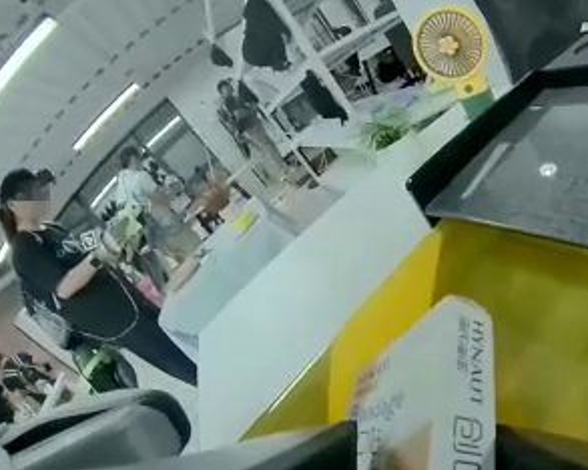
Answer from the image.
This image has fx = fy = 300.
Input: How far away does the surface at (526,219) sit from the point where this was shot?
(A) 4 in
(B) 6 in
(C) 2 in
Output: A
Input: Is the surface at (378,67) located more distant from the camera compared to the surface at (219,378)?
(A) No
(B) Yes
Output: B
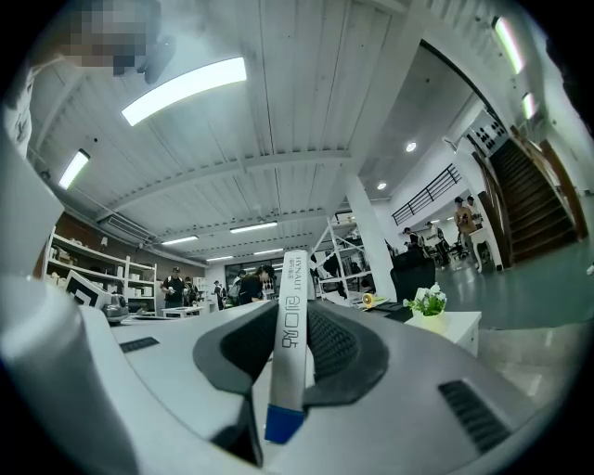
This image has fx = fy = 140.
Input: How far away does the surface at (171,164) sit from the point where this was shot?
(A) 63 in
(B) 132 in
Output: A
Input: Is the surface at (341,225) located more distant from the camera compared to the surface at (253,201)?
(A) Yes
(B) No
Output: B
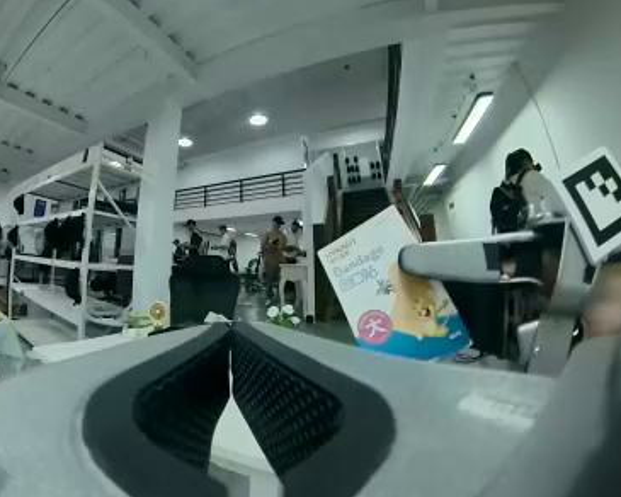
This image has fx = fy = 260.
Input: How far away does the surface at (94,99) sit from the point where this was shot?
(A) 45 in
(B) 74 in
Output: B
Input: Is the surface at (24,332) located more distant from the camera compared to the surface at (70,230)?
(A) Yes
(B) No
Output: A
